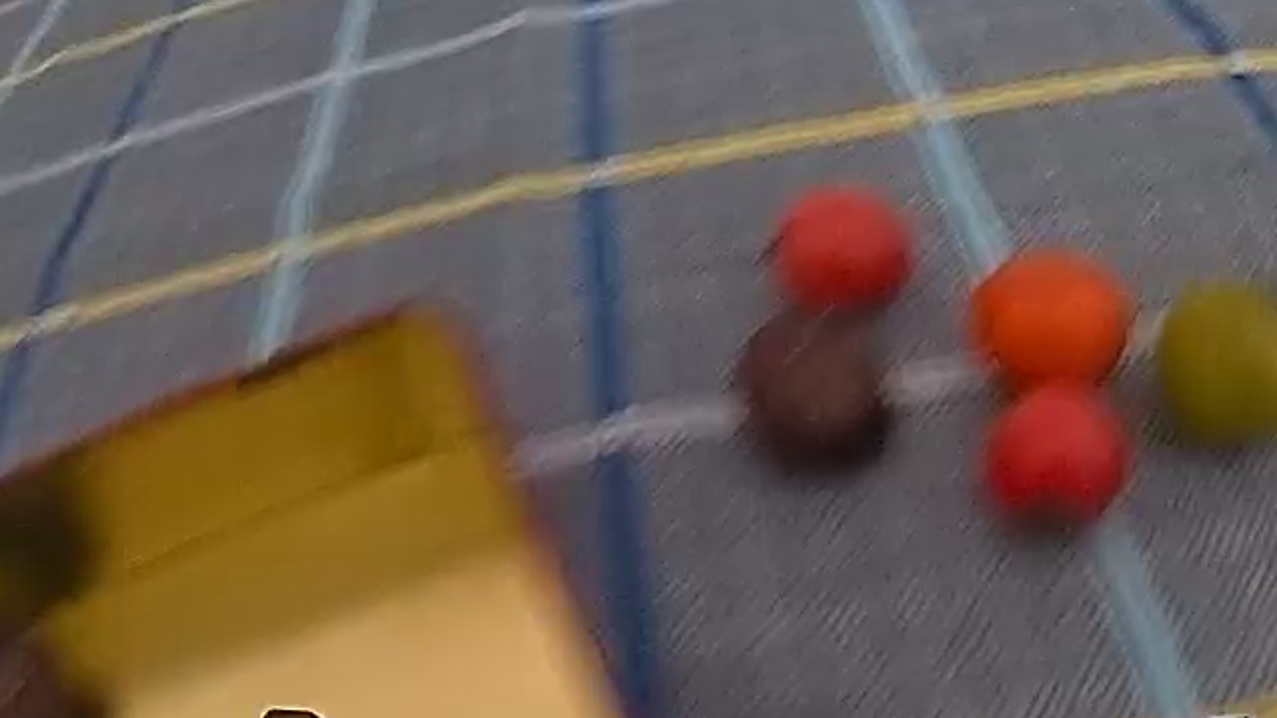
[request] To centre the orange located at (1053,317) in a zoomed-in view, which direction should the view window pan, left or right?
[reply] Right
[request] Packing a shelf left to right in the order shown in the photo, does the red tomato located at (843,255) go in before or after the orange located at (1053,317)?
[reply] Before
[request] Imagine arms parked at each side of the frame. Which arm, left or right, would need to stretch more to reach the red tomato located at (843,255)?
[reply] Left
